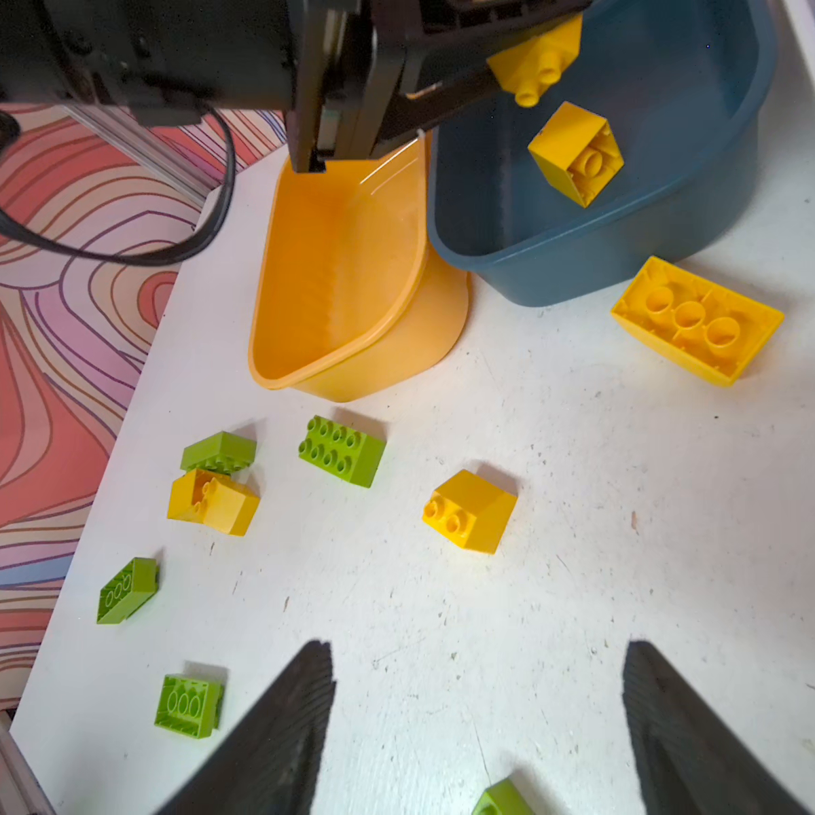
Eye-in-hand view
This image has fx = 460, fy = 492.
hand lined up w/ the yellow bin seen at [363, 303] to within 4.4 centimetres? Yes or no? No.
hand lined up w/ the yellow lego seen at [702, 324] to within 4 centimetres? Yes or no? No.
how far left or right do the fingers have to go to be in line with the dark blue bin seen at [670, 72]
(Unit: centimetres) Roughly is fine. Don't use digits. Right twelve centimetres.
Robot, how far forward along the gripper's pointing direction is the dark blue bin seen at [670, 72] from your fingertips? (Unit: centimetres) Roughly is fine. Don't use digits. Twenty-six centimetres.
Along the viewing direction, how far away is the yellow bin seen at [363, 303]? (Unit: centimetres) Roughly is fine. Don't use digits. Thirty-eight centimetres.
